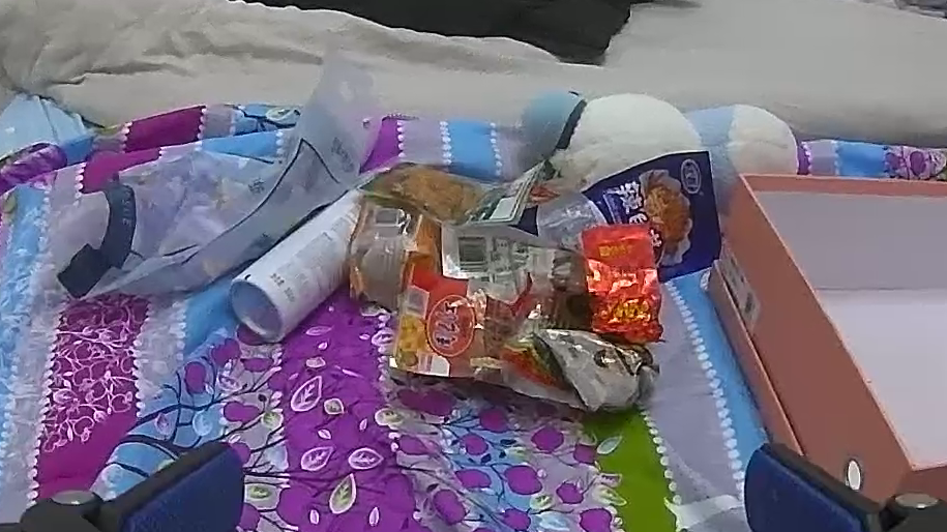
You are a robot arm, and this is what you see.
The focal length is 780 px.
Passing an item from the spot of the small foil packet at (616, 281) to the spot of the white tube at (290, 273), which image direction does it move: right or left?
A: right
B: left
B
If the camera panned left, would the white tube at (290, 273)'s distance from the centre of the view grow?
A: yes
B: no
B
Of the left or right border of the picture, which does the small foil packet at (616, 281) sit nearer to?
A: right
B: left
A
